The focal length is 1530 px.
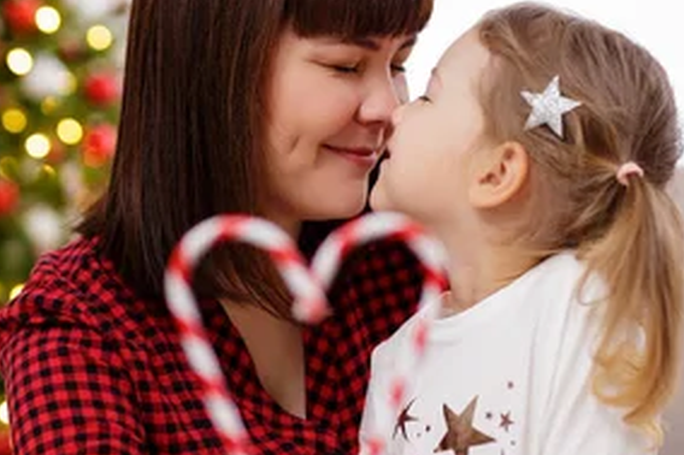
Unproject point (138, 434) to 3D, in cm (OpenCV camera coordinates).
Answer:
(-19, 19, 140)

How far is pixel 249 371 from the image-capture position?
158cm

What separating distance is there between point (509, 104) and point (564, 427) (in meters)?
0.32

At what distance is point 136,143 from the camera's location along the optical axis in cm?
155

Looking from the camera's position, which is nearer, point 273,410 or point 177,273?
point 177,273

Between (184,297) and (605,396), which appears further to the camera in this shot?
(605,396)

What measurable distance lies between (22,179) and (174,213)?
2079mm

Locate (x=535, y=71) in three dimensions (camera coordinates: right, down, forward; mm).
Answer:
(187, -151, 1468)

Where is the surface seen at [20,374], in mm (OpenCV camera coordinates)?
(-289, 132, 1376)

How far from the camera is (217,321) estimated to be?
1.57 meters

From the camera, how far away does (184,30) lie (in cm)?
150

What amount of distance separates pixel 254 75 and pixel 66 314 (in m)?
0.30

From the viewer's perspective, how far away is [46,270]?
1484 mm

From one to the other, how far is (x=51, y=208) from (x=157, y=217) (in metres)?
2.07

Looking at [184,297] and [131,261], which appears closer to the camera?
[184,297]

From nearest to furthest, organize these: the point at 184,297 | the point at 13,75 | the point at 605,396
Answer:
the point at 184,297, the point at 605,396, the point at 13,75

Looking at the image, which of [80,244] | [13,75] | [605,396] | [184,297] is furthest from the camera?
[13,75]

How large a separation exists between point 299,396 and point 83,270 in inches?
11.3

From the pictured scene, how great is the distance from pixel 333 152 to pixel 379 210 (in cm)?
8

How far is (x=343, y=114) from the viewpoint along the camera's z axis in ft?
4.97

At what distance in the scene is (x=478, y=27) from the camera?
156 centimetres

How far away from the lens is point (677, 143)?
1523 mm

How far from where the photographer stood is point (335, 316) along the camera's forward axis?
1689mm
